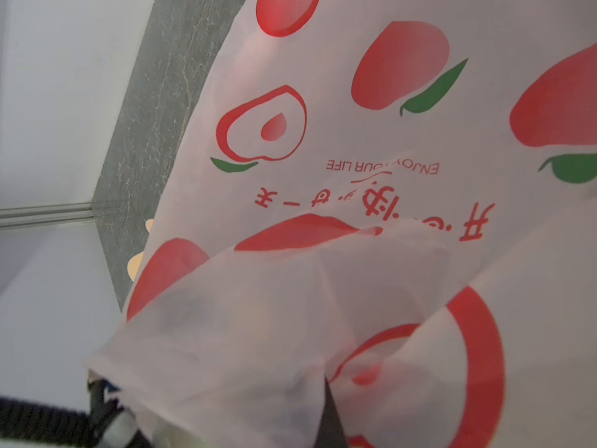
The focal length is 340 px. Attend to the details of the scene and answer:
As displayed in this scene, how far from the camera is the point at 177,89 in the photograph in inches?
18.20

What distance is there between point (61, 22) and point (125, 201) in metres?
0.288

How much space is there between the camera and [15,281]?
2.325 feet

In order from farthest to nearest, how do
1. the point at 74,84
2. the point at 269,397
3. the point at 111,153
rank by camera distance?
the point at 111,153
the point at 74,84
the point at 269,397

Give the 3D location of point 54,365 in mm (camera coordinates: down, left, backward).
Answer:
(252, 470, -682)

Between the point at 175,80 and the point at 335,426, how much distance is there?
0.486 m

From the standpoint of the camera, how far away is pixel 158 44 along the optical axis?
0.488 meters

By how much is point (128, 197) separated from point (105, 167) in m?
0.137

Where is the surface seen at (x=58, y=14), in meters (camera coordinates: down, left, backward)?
(-0.285, 0.348, -0.477)

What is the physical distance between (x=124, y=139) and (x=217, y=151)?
0.505m

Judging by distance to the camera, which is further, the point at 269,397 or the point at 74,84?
the point at 74,84

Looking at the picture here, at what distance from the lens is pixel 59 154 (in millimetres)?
677

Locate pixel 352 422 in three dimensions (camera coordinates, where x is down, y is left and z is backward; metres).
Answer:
(0.050, -0.015, -0.096)

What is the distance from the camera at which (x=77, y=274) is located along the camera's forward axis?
0.777 metres

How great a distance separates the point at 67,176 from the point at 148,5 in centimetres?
40.6

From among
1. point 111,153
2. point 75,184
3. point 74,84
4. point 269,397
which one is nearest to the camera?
point 269,397

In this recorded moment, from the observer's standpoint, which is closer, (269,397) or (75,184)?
(269,397)

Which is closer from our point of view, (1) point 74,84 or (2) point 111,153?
(1) point 74,84

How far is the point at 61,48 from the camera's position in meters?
0.517

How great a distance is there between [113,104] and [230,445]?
0.705 metres

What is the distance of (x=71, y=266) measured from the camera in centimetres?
77.8

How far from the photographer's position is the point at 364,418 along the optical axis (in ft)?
0.314

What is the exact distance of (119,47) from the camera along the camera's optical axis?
0.553 meters
